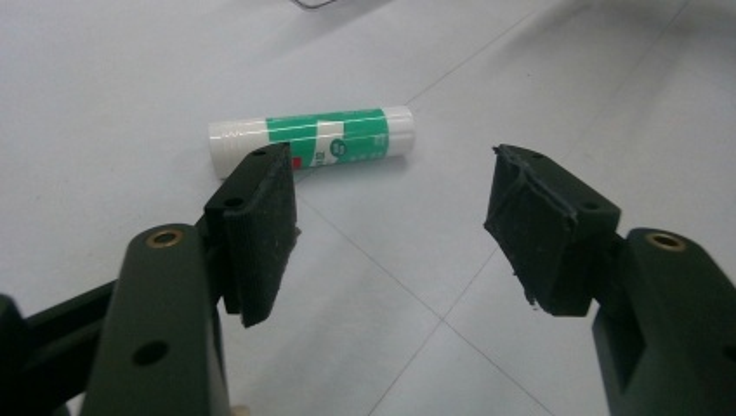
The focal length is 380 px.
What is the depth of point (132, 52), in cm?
22.1
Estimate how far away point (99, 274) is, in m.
0.147
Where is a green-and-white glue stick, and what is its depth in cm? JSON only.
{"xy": [363, 134], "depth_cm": 17.9}
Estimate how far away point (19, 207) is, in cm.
15.8
